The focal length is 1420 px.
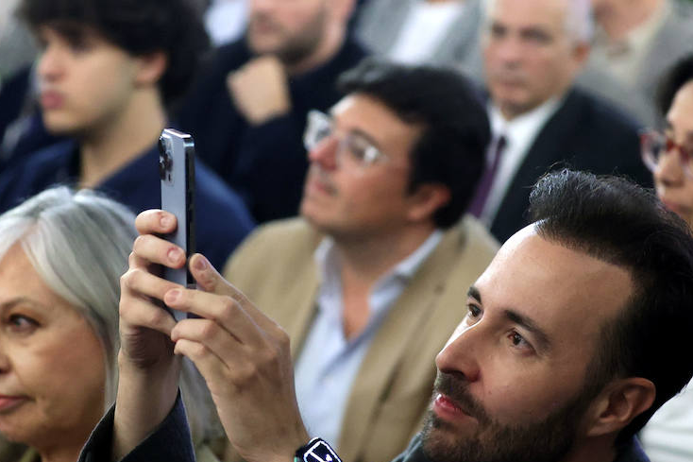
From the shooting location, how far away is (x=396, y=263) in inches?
106

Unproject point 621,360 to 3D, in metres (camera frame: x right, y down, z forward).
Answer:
(0.27, 0.13, 1.41)

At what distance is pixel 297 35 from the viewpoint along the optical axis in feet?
14.3

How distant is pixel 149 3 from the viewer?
129 inches

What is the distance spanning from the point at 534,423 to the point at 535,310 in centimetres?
11

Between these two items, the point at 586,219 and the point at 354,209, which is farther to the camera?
the point at 354,209

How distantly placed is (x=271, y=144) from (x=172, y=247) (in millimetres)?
2627

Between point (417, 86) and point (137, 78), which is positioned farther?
point (137, 78)

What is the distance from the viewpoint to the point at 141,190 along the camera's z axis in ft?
10.2

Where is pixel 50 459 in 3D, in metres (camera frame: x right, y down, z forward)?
(-0.41, 0.32, 1.95)

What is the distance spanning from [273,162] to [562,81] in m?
0.80

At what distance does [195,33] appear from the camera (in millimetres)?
3370

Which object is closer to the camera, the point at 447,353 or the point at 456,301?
the point at 447,353

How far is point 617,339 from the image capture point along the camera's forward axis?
140 centimetres

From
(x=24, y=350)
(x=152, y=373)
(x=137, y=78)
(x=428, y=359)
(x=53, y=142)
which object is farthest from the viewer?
(x=53, y=142)

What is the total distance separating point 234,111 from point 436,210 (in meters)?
1.81

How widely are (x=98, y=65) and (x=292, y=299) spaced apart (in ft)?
2.75

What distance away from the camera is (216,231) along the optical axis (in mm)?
2996

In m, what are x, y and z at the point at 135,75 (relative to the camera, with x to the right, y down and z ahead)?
(-0.48, -0.36, 3.27)

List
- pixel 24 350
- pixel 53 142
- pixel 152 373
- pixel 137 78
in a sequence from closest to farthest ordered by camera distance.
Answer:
pixel 152 373 → pixel 24 350 → pixel 137 78 → pixel 53 142

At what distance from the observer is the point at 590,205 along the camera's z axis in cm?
144

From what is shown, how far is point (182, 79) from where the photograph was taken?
132 inches

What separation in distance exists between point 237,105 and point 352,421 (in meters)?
2.01
